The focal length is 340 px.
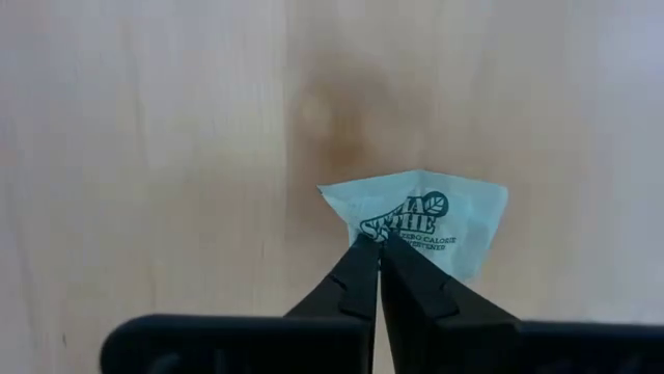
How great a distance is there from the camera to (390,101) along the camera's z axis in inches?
4.40

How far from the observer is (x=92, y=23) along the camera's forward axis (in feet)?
0.346

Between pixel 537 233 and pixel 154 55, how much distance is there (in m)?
0.145

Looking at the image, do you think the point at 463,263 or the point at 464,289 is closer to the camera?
the point at 464,289

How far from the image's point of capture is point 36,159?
112 mm

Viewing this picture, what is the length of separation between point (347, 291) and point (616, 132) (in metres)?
0.115

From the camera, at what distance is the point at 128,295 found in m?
0.121

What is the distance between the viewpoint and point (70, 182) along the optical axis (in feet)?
0.373

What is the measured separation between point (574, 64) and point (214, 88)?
4.73 inches

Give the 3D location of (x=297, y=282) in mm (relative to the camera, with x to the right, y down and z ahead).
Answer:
(-14, 33, 122)

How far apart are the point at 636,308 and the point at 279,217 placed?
14.0 cm

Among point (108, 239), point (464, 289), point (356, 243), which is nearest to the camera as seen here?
point (464, 289)

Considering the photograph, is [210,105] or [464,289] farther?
[210,105]

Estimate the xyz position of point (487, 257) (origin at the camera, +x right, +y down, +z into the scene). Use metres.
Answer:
(0.056, 0.024, 0.122)

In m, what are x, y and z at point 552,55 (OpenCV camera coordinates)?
(0.072, -0.045, 0.111)

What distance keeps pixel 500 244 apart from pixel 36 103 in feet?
0.544

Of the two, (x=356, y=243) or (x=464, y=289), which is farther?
(x=356, y=243)

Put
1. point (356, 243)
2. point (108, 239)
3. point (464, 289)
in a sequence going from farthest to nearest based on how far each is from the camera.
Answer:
point (108, 239)
point (356, 243)
point (464, 289)

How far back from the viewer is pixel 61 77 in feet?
0.355

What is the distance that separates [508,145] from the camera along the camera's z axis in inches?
4.54

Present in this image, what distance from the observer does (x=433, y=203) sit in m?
0.109

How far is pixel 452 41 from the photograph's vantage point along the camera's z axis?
10.9cm

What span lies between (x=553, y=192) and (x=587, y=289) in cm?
4.1
